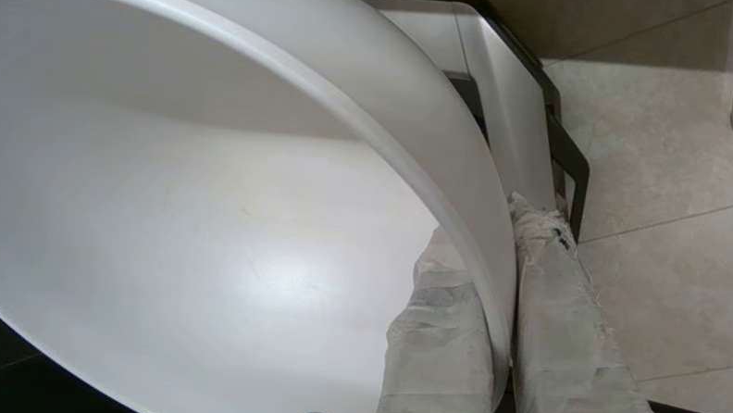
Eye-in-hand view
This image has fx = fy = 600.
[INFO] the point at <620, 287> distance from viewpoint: 109.8 cm
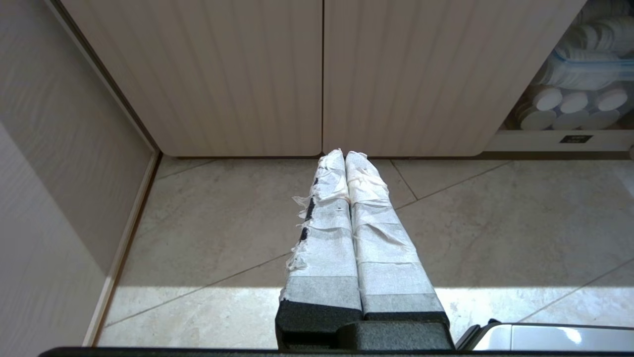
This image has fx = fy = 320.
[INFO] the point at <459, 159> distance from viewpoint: 91.1 cm
